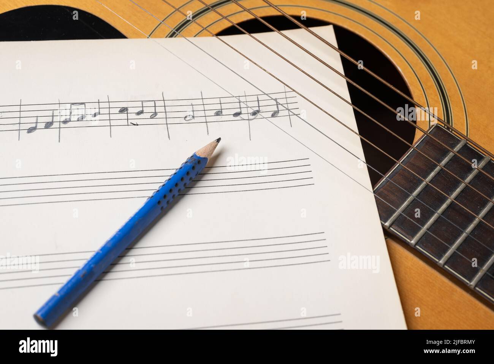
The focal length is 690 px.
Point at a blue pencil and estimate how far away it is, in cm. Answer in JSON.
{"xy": [124, 237], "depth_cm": 30.5}
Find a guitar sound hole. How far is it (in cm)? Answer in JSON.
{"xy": [360, 97], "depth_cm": 35.7}
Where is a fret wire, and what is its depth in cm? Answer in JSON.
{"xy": [448, 202], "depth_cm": 32.6}
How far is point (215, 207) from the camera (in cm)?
32.2
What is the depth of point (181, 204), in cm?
32.2
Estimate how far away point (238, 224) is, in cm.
31.8
